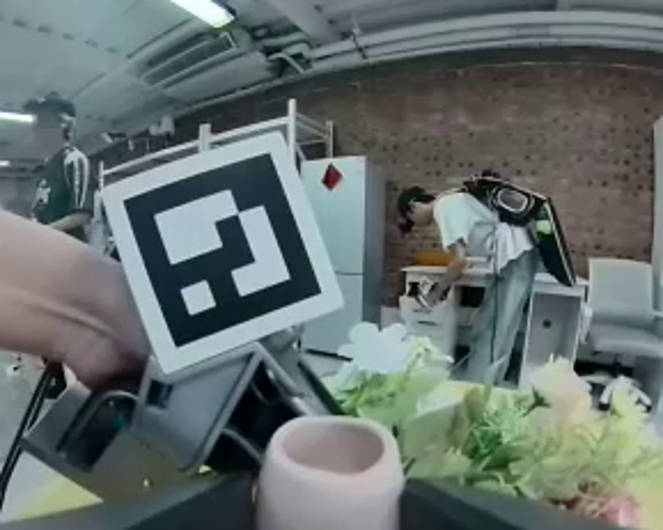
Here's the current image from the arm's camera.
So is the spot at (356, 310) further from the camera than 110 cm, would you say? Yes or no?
Yes.
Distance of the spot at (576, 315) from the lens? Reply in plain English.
The spot at (576, 315) appears at a camera distance of 192 cm.
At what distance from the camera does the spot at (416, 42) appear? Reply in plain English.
The distance between the lens and the spot at (416, 42) is 248 cm.
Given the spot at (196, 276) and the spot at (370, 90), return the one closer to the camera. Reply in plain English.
For the spot at (196, 276) versus the spot at (370, 90), closer to the camera is the spot at (196, 276).
